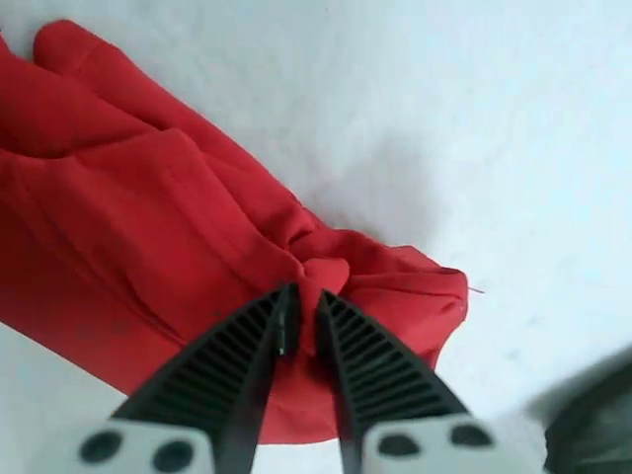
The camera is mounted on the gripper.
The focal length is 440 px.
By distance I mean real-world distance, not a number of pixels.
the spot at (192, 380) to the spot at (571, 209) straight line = 6 inches.
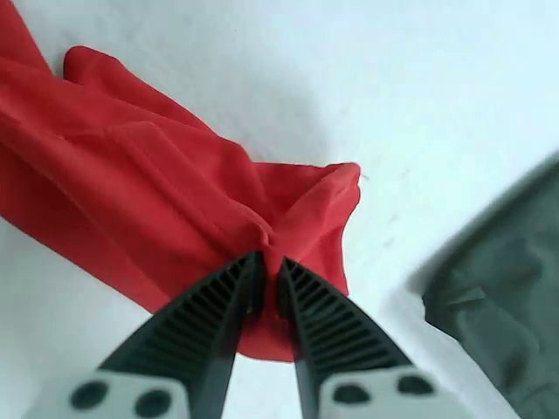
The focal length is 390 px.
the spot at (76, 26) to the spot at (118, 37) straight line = 1 inch.
